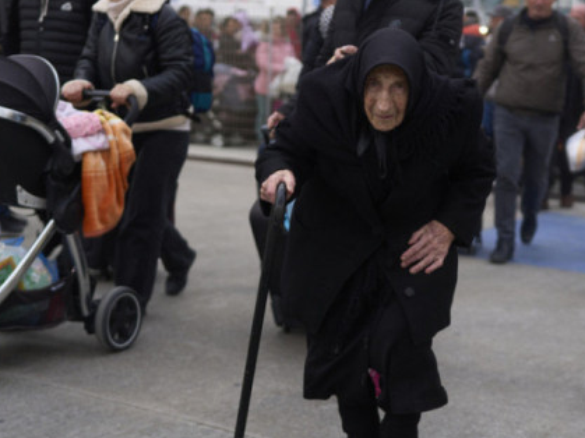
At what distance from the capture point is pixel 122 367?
16.3ft

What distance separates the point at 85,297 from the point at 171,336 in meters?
0.60

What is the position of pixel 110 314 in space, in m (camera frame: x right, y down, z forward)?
(-0.87, 0.46, 5.16)

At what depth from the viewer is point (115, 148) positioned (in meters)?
4.87

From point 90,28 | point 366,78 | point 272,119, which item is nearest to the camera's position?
point 366,78

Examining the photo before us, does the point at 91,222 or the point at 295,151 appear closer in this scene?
the point at 295,151

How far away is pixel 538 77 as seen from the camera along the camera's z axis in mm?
7485

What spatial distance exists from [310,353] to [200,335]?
2.14 metres

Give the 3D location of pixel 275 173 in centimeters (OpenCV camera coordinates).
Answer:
(-5, -14, 326)

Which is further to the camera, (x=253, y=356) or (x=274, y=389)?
(x=274, y=389)

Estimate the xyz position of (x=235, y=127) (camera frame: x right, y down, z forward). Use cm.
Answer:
(-81, -129, 1510)

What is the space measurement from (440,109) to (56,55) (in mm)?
3260

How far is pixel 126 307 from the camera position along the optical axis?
17.2 feet

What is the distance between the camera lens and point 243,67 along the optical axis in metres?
14.9

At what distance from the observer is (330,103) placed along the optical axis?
3196mm

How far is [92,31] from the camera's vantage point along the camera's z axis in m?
5.67

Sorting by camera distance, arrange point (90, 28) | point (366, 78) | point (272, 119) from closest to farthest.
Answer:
1. point (366, 78)
2. point (272, 119)
3. point (90, 28)

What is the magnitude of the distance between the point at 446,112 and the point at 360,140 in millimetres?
271

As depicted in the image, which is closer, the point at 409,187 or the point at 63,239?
the point at 409,187

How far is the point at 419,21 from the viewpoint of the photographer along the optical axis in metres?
4.49

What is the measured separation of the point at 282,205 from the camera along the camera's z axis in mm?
3097

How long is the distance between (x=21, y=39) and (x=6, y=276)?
1.75m

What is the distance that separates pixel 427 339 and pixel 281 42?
11703mm
